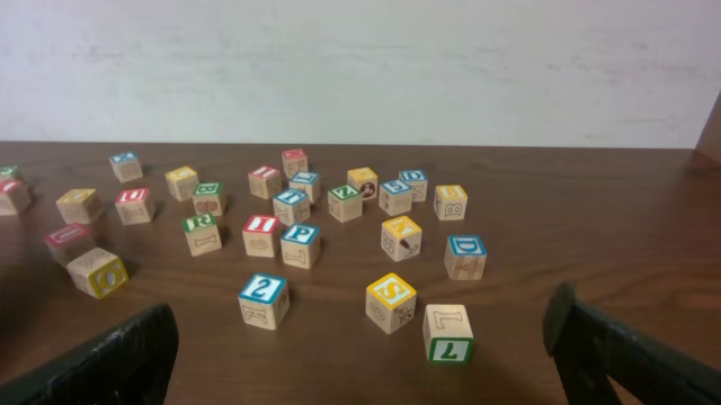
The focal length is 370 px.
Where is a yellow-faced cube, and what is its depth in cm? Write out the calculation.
Position in the image: (389, 293)
Edges: (371, 283), (408, 320)
Apparent size = √((408 - 371)² + (320 - 283)²) = 52 px
True size ≈ 4.0 cm
Depth = focal length · true size / apparent size = 370 · 4.0 / 52 = 28.5 cm
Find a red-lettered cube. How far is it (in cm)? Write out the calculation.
Position in the image: (261, 231)
Edges: (259, 255), (262, 216)
Apparent size = √((262 - 259)² + (255 - 216)²) = 39 px
True size ≈ 3.9 cm
Depth = focal length · true size / apparent size = 370 · 3.9 / 39 = 37.0 cm
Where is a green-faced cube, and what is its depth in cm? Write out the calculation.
Position in the image: (446, 325)
Edges: (448, 305), (448, 362)
Apparent size = 362 - 305 = 57 px
True size ≈ 4.0 cm
Depth = focal length · true size / apparent size = 370 · 4.0 / 57 = 26.0 cm
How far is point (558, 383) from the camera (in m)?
0.25
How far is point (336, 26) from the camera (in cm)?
52.0
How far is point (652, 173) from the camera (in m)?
0.51
